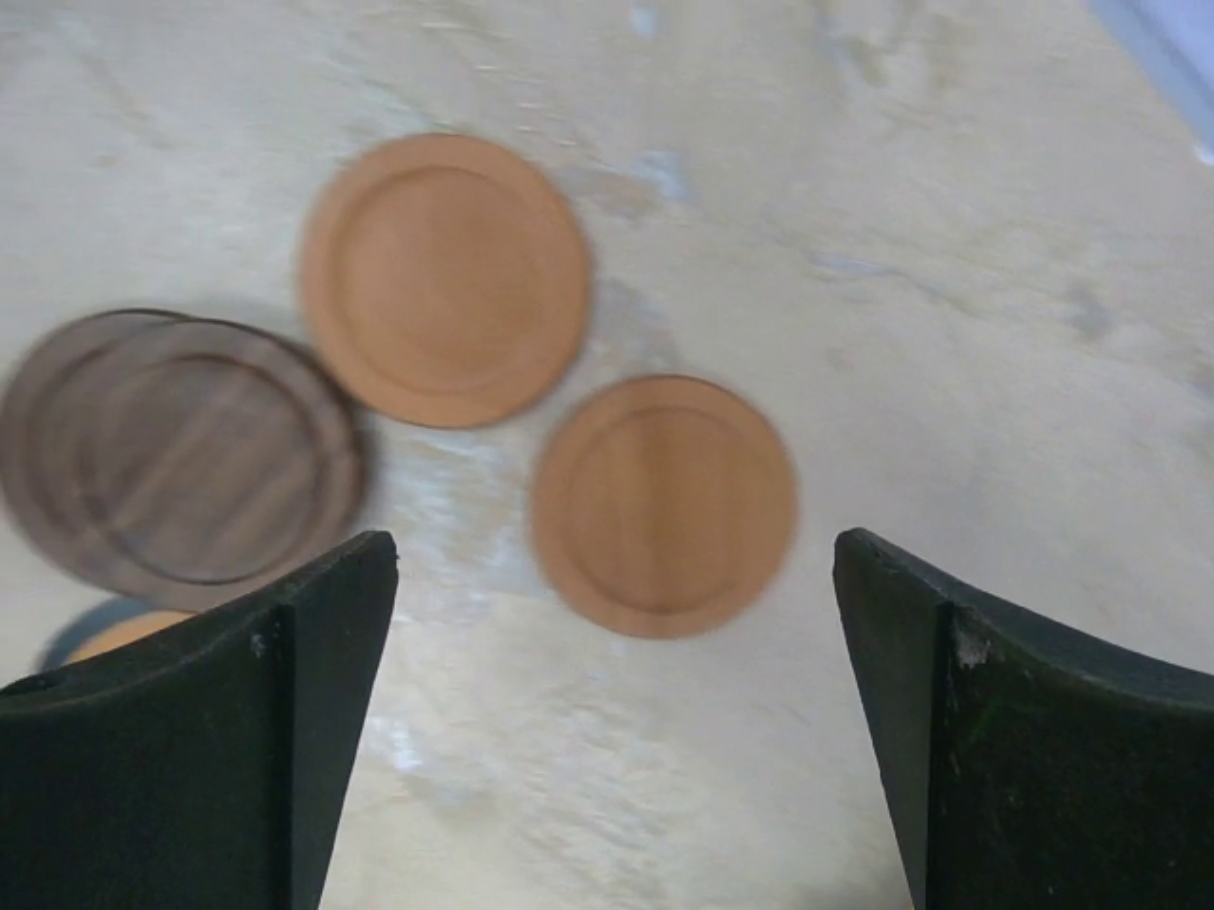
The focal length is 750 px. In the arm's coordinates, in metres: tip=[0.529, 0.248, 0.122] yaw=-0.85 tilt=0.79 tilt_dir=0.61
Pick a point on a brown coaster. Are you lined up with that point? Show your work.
Brown coaster: pixel (662, 505)
Going straight down, the gripper lands at: (584, 480)
Error right in the picture ≈ 0.026 m
Error up in the picture ≈ -0.008 m
Picture right, in the arm's axes = (cos(yaw), sin(yaw)) = (cos(-0.85), sin(-0.85)) = (0.660, -0.751)
Picture up, in the arm's axes = (-sin(yaw), cos(yaw)) = (0.751, 0.660)
Move = error right × picture right + error up × picture up = 0.026 × (0.660, -0.751) + (-0.008) × (0.751, 0.660) = (0.011, -0.025) m
New position = tip + move = (0.529, 0.248) + (0.011, -0.025) = (0.540, 0.223) m
Length of the move = √(0.011² + (-0.025)²) = 0.027 m
Lined up (within 0.02 m)? 0.027 ≥ 0.02, so no
